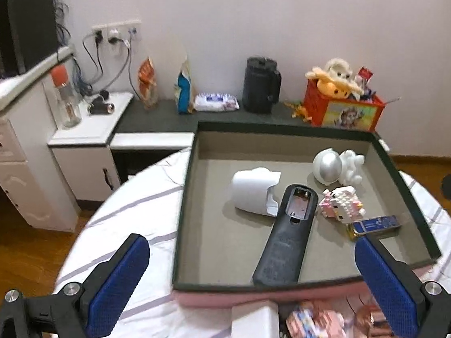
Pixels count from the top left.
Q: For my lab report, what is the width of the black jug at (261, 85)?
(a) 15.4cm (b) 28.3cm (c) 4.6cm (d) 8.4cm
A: a
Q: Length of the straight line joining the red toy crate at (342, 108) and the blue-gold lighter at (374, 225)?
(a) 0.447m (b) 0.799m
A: b
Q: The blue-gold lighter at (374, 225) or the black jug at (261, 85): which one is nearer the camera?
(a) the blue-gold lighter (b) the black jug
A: a
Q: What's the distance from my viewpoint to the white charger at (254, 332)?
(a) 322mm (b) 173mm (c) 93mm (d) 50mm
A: b
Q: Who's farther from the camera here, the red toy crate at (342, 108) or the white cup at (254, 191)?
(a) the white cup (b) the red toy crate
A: b
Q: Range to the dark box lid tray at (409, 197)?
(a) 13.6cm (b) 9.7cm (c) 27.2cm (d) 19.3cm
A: c
